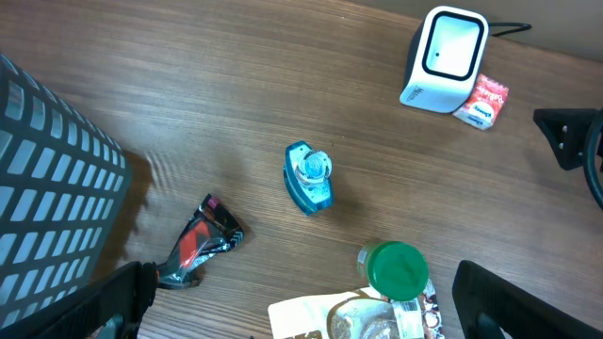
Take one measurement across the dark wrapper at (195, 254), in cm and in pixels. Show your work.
Physical span ~ 12.0 cm
Endpoints: (169, 288), (229, 212)
Apparent span = sqrt((229 - 169)**2 + (288 - 212)**2) = 97 px
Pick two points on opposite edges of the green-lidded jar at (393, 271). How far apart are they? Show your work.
Physical span ~ 6.6 cm
Endpoints: (393, 241), (393, 299)
Apparent span = 299 - 241 = 58 px
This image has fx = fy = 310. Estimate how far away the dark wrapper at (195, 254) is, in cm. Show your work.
Distance from the camera = focal length * physical span / apparent span = 310 * 12.0 / 97 = 38.4 cm
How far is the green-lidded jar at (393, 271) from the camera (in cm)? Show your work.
Distance from the camera = focal length * physical span / apparent span = 310 * 6.6 / 58 = 35.3 cm
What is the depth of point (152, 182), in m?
0.436
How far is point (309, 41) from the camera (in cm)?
49.3
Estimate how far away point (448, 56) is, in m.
0.419
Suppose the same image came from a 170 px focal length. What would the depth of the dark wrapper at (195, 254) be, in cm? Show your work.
Distance from the camera = focal length * physical span / apparent span = 170 * 12.0 / 97 = 21.0 cm
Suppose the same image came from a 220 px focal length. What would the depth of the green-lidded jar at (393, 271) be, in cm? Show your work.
Distance from the camera = focal length * physical span / apparent span = 220 * 6.6 / 58 = 25.0 cm
